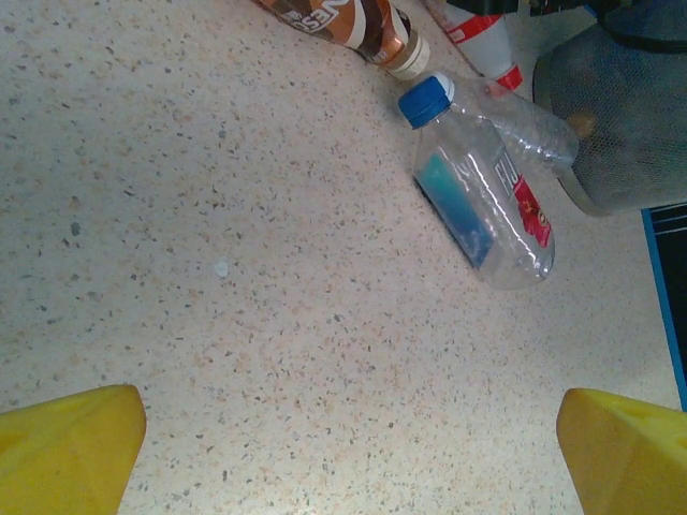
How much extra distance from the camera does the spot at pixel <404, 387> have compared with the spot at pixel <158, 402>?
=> by 0.087 m
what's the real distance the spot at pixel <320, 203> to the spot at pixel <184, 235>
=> Around 0.084 m, point to point.
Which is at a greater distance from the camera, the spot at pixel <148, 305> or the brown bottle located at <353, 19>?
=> the brown bottle located at <353, 19>
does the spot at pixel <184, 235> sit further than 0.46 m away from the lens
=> no
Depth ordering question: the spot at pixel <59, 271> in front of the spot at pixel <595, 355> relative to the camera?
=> yes
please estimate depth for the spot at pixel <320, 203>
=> About 0.249 m.
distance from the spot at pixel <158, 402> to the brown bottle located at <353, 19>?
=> Just about 0.227 m.
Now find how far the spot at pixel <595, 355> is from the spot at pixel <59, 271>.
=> Looks like 0.474 m.
